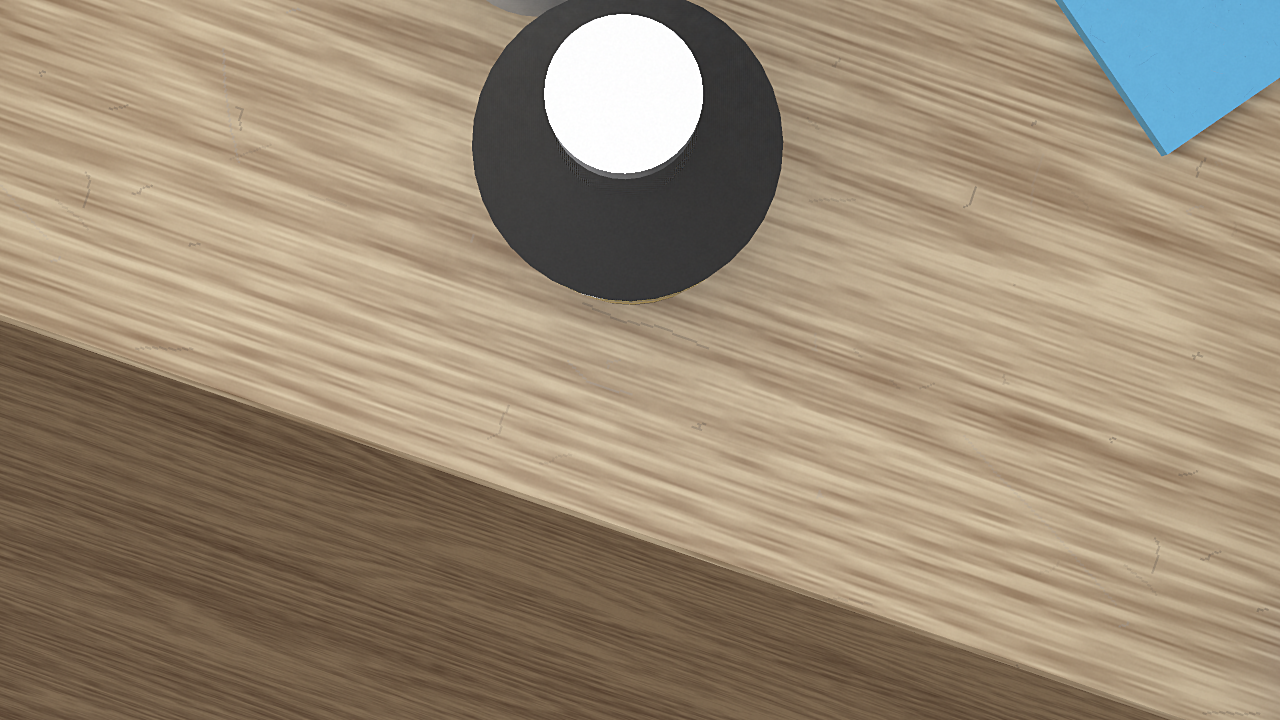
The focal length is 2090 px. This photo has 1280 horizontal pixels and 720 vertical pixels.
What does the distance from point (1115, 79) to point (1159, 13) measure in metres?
0.026

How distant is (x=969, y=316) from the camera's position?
69.7cm

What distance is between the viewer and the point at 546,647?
1.617m

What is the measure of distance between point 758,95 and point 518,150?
0.200 ft

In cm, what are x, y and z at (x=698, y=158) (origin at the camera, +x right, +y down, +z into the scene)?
(1.3, -4.5, 46.3)

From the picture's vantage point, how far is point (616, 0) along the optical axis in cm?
49.9

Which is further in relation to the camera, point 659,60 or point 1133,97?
point 1133,97

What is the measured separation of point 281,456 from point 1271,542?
1038 mm

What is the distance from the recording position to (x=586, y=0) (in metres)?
0.504

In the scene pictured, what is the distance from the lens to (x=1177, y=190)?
0.696 meters

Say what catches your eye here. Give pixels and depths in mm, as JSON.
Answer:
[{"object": "bottle", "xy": [627, 146], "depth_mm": 395}]

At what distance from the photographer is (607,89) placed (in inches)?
15.54

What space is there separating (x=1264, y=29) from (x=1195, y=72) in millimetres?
27

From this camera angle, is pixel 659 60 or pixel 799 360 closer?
pixel 659 60

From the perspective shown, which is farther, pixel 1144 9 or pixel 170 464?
pixel 170 464

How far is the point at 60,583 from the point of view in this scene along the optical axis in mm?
1616

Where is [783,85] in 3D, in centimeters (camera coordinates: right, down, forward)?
(4.8, -9.1, 69.5)

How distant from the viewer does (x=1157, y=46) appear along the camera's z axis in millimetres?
686
